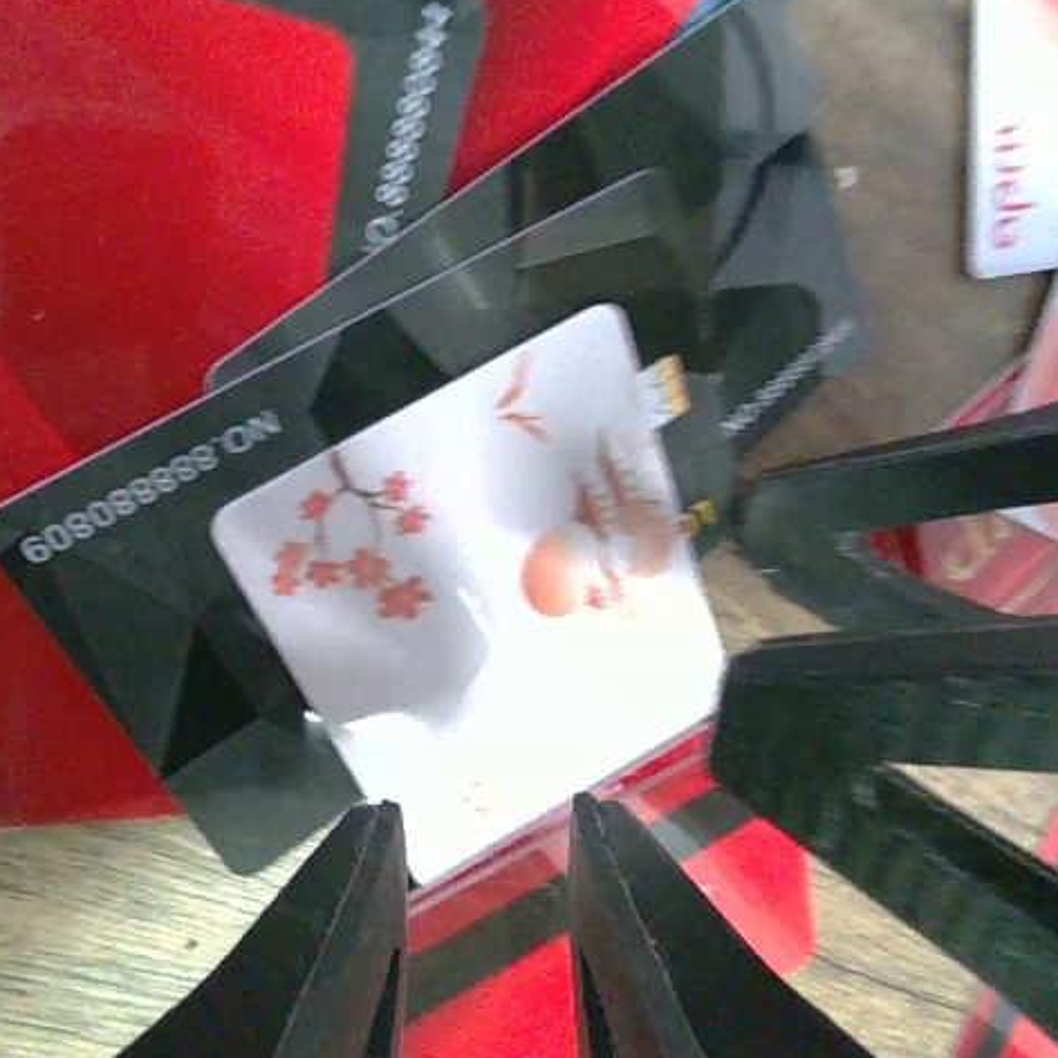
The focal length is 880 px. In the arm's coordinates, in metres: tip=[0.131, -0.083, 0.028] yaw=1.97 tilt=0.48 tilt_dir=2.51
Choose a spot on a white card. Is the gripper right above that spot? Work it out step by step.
White card: pixel (471, 586)
Where the gripper would land: (423, 773)
Gap right in the image ≈ 0.007 m
Gap up in the image ≈ 0.024 m
Image right, in the arm's axes = (cos(yaw), sin(yaw)) = (cos(1.97), sin(1.97)) = (-0.389, 0.921)
Image up, in the arm's axes = (-sin(yaw), cos(yaw)) = (-0.921, -0.389)
Move = gap right * image right + gap up * image up = 0.007 * (-0.389, 0.921) + 0.024 * (-0.921, -0.389) = (-0.025, -0.003) m
Target = tip + move = (0.131, -0.083) + (-0.025, -0.003) = (0.106, -0.086) m
Distance to move = sqrt((-0.025)^2 + (-0.003)^2) = 0.025 m
Lined up (within 0.02 m)? 0.025 >= 0.02, so no
